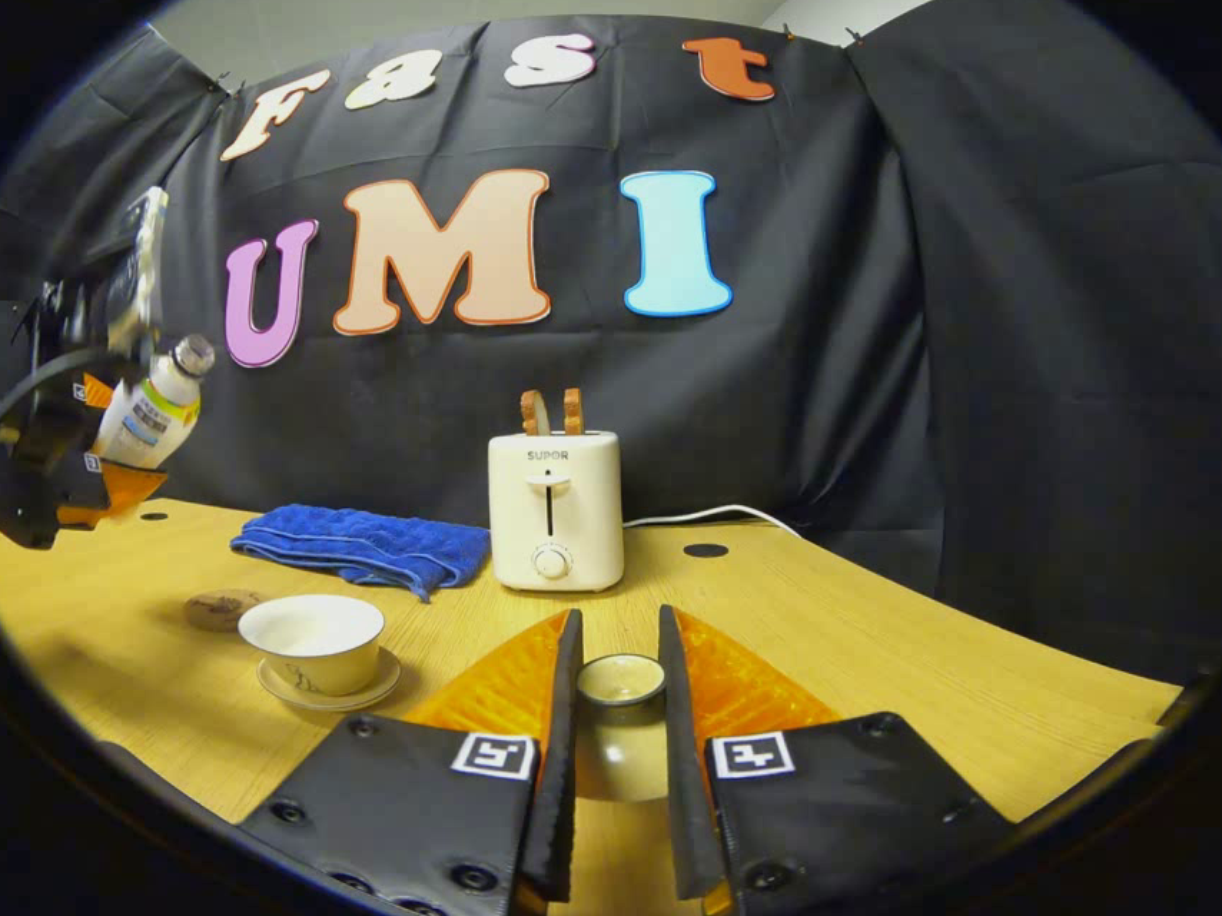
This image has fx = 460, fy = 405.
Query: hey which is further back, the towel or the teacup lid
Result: the towel
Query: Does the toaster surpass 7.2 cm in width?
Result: yes
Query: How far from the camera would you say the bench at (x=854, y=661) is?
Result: 24.2 cm
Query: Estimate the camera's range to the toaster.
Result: 41.7 cm
